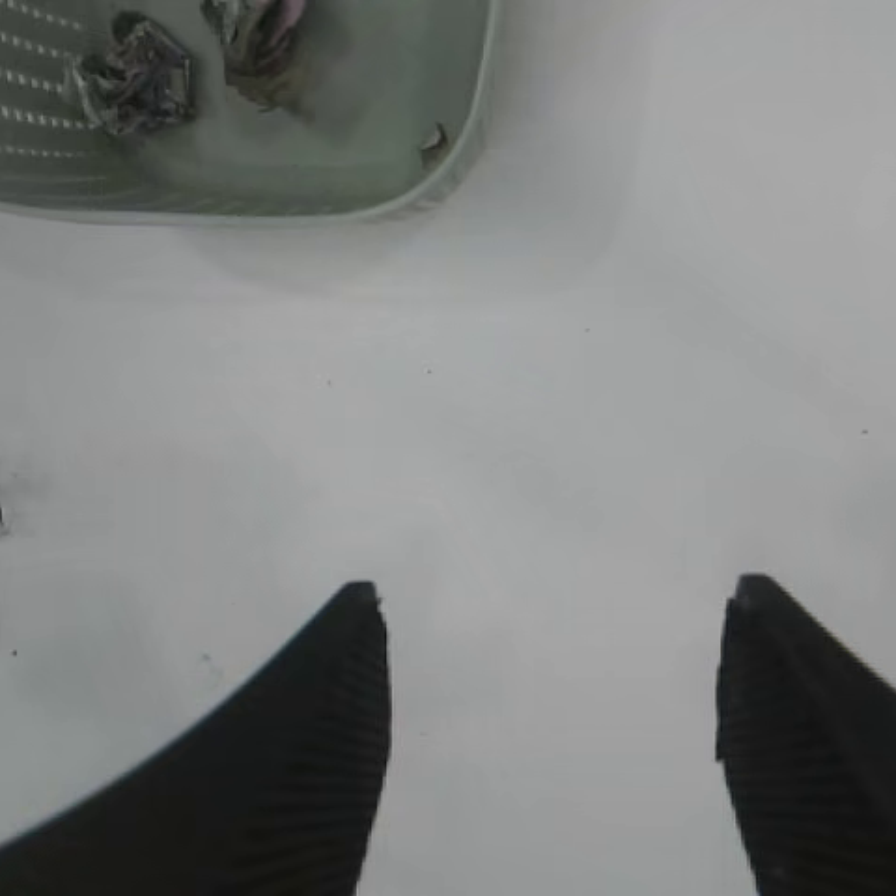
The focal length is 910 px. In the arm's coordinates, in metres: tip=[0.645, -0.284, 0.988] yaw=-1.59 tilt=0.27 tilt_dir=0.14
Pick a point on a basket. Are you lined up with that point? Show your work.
Basket: pixel (402, 64)
Going straight down, the gripper lands at: (563, 394)
Error right in the picture ≈ -0.053 m
Error up in the picture ≈ 0.108 m
Picture right, in the arm's axes = (cos(yaw), sin(yaw)) = (cos(-1.59), sin(-1.59)) = (-0.019, -1.000)
Picture up, in the arm's axes = (-sin(yaw), cos(yaw)) = (1.000, -0.019)
Move = error right × picture right + error up × picture up = -0.053 × (-0.019, -1.000) + 0.108 × (1.000, -0.019) = (0.109, 0.051) m
Target = tip + move = (0.645, -0.284) + (0.109, 0.051) = (0.754, -0.233) m
Length of the move = √(0.109² + 0.051²) = 0.120 m
Lined up (within 0.02 m)? 0.120 ≥ 0.02, so no
